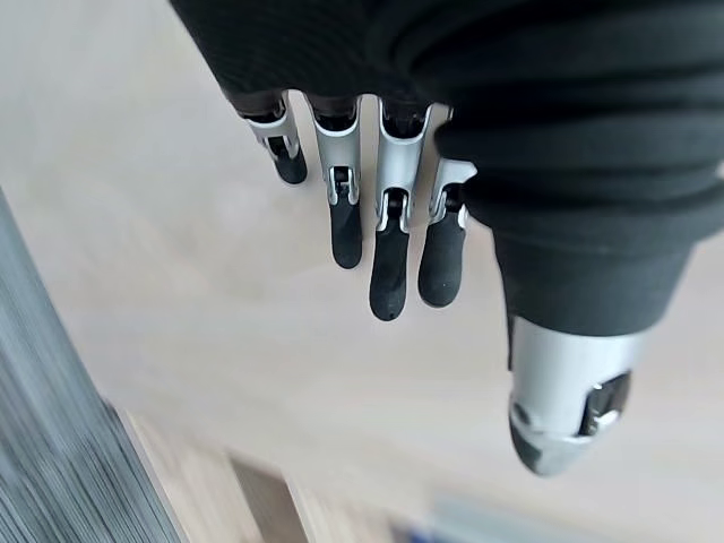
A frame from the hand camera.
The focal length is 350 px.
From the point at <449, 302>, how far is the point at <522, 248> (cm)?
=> 8 centimetres
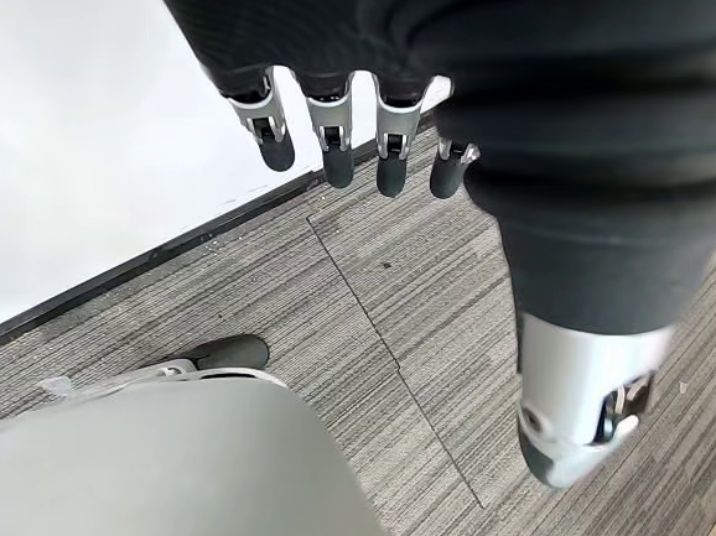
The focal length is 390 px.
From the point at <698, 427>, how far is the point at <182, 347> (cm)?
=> 120 centimetres
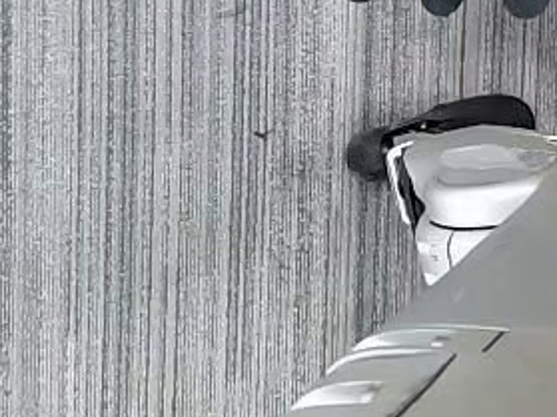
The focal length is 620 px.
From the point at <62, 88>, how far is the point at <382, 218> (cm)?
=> 32 centimetres
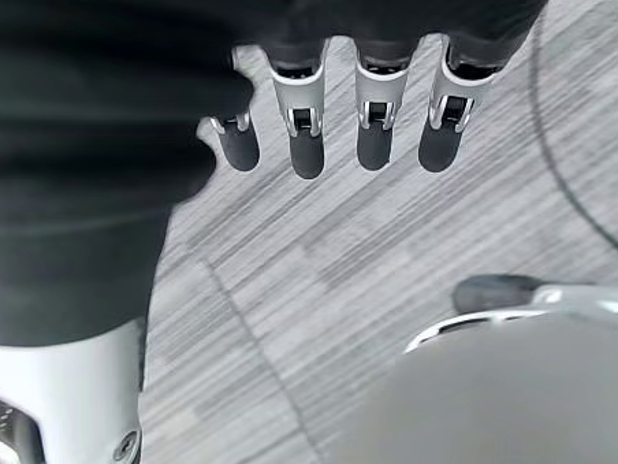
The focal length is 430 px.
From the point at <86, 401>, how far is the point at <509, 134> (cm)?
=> 58 centimetres
